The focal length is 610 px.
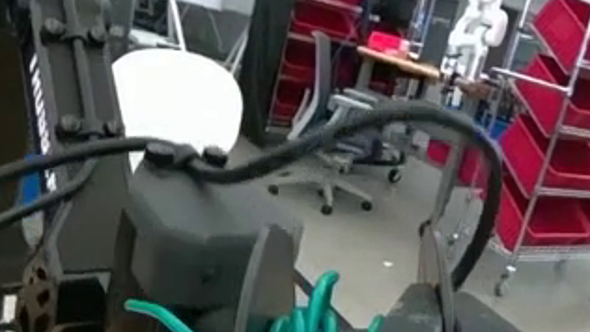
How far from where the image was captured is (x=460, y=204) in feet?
12.028

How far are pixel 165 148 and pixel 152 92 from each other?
162.0 cm

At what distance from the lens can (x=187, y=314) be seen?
222 millimetres

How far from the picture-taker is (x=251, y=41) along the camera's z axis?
15.699 ft

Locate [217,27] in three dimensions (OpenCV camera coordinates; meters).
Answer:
(-0.587, -1.089, 5.003)

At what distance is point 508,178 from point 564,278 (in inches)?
31.25

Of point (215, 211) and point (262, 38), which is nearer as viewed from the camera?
point (215, 211)

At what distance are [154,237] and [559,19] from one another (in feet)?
10.206

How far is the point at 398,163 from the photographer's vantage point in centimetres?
459.9

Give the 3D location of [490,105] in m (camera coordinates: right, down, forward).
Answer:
(1.112, -0.348, 3.356)

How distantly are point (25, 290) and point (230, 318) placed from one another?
132 millimetres

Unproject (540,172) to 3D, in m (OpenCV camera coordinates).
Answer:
(1.226, 0.029, 2.888)

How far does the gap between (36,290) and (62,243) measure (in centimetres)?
2.4

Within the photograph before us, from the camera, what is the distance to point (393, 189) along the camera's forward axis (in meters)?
4.500

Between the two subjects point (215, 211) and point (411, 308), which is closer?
point (411, 308)

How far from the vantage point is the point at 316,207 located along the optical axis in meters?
3.725

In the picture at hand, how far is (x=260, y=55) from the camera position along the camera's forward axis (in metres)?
4.709

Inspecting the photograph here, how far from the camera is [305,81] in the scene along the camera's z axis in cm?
465.4

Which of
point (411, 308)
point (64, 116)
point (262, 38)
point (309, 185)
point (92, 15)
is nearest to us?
point (411, 308)

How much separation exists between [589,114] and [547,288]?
1.000 metres

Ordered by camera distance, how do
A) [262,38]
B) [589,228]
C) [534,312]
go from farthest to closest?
[262,38] > [589,228] > [534,312]

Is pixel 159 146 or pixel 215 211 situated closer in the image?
pixel 215 211

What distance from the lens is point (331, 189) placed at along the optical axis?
3830 millimetres
